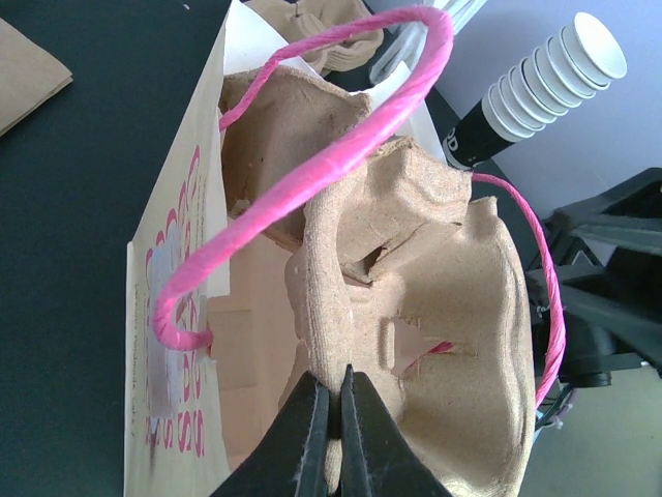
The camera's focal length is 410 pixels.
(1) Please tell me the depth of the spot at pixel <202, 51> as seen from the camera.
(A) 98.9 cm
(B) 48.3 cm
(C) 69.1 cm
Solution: B
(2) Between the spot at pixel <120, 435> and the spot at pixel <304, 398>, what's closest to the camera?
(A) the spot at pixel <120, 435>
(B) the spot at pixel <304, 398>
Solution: B
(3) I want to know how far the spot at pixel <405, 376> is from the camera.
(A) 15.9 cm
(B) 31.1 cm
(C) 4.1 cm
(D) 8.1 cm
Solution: A
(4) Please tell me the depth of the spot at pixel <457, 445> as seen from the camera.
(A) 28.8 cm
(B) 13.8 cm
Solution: B
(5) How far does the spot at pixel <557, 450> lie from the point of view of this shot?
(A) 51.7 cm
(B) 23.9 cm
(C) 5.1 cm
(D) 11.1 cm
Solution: A
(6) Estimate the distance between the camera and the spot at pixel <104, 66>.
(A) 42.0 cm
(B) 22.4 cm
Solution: A
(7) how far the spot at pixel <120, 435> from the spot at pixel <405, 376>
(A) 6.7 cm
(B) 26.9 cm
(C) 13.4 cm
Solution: B
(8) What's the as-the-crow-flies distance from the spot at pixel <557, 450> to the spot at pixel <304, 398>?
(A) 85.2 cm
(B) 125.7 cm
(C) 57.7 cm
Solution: C
